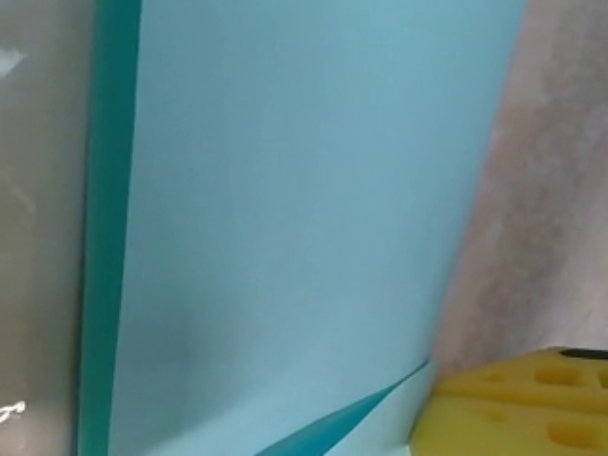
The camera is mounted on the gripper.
the point at (387,91) depth from viewpoint: 11.9 cm
the point at (554,61) depth from viewpoint: 17.0 cm
the point at (324,381) depth from viewpoint: 13.2 cm
the point at (213,118) depth from viewpoint: 9.0 cm
the point at (468,243) depth from viewpoint: 16.6 cm
